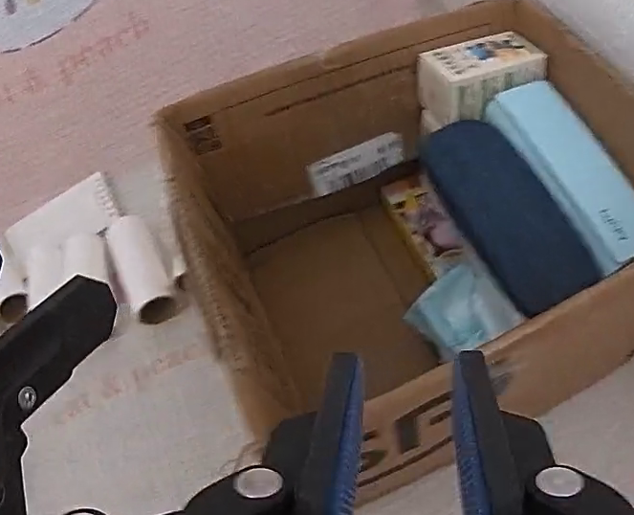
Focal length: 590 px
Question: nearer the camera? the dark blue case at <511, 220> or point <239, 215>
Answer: The closer one is the dark blue case at <511, 220>.

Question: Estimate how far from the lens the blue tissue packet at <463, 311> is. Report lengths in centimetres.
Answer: Maybe 43.3 centimeters.

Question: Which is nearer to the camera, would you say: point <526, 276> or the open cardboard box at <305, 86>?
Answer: Point <526, 276> is in front.

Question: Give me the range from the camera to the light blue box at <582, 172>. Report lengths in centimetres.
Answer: Roughly 36.7 centimeters from the viewpoint.

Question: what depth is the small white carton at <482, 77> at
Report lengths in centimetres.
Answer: Depth: 41.2 centimeters.

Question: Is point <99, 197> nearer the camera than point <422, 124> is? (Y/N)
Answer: N

